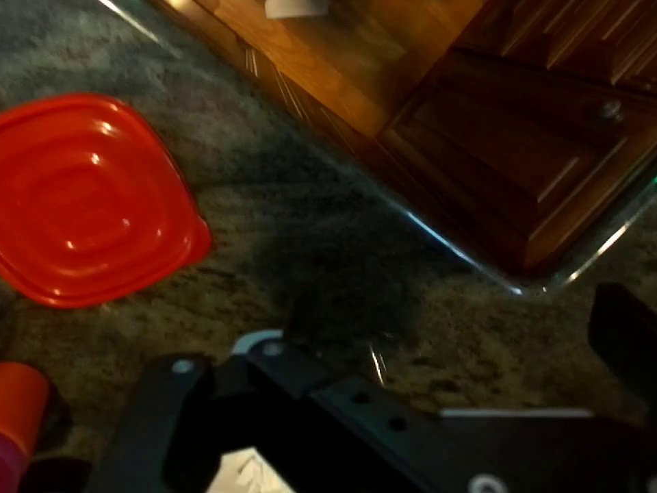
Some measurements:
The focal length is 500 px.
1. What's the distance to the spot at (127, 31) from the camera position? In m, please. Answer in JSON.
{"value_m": 0.369}
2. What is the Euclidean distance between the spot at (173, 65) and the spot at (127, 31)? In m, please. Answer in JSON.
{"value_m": 0.036}
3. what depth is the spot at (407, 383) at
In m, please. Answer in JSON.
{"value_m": 0.533}
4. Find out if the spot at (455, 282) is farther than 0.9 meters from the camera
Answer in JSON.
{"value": false}
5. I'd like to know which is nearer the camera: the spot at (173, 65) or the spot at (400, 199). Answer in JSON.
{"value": "spot at (173, 65)"}
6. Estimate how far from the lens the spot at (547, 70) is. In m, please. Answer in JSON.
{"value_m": 0.919}
